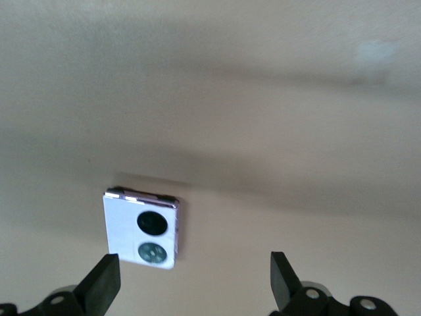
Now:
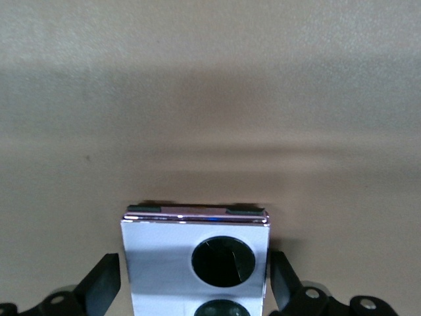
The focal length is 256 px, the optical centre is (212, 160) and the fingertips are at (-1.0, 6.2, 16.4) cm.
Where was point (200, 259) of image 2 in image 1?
[141, 220]
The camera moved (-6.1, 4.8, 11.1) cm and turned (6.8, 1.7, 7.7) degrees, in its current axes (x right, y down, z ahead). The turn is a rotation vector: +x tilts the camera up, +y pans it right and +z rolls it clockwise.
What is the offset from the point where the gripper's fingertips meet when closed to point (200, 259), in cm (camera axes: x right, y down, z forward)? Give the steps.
In image 1: (141, 220)
Lens distortion: small
Without the rotation = (141, 220) rotated by (-6.8, -1.7, -7.7) degrees = (141, 264)
Parallax in x = 141 - 200 = -59 px
Pixels from centre = 141 - 212 = -71 px
Depth = (focal length * move right - pixels from centre * move ahead) / parallax = (256 * (-6.1) - (-71) * 11.1) / (-59) = (-1561.6 - (-788.1)) / (-59) = -773.5 / (-59) = 13.1 cm
Right of the camera = (x - centre x) * depth / focal length = (200 - 212) * 13.1 / 256 = -0.6 cm
Down from the camera = (y - centre y) * depth / focal length = (259 - 160) * 13.1 / 256 = 5.1 cm
Offset = (right, down, depth) - fingertips = (-0.6, 5.1, 13.1) - (-1.0, 6.2, 16.4) = (0.4, -1.1, -3.3) cm
Would the fingertips close on that exact spot? maybe
